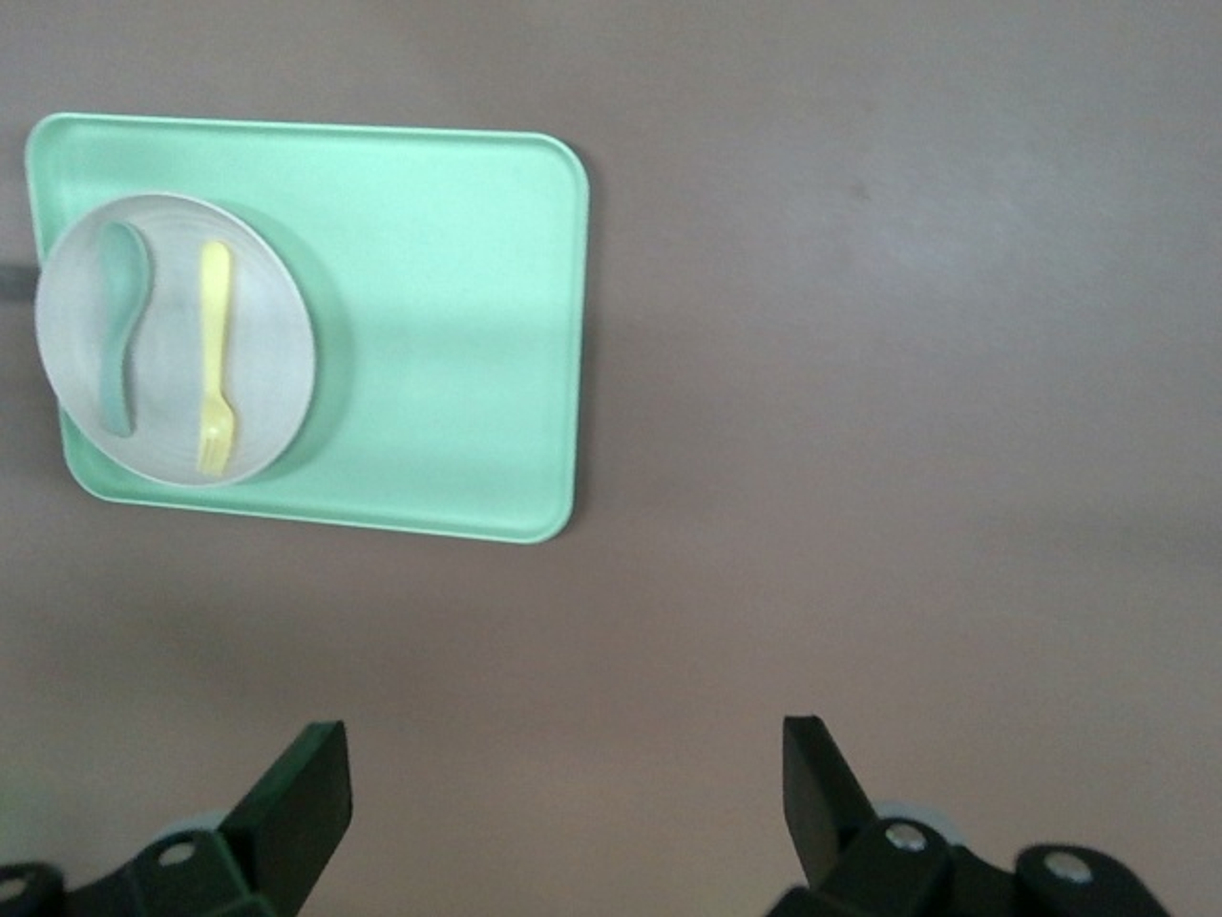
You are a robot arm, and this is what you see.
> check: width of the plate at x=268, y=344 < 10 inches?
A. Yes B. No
A.
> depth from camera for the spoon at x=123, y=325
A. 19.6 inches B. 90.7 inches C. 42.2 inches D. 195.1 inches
A.
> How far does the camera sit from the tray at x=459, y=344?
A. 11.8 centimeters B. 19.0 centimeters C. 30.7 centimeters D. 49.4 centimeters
D.
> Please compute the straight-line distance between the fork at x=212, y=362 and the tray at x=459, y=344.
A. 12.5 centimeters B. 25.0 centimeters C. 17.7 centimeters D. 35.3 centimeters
C.
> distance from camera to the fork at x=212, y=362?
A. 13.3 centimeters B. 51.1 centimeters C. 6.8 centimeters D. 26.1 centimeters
B.
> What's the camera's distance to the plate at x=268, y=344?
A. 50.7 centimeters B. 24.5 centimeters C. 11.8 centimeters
A.
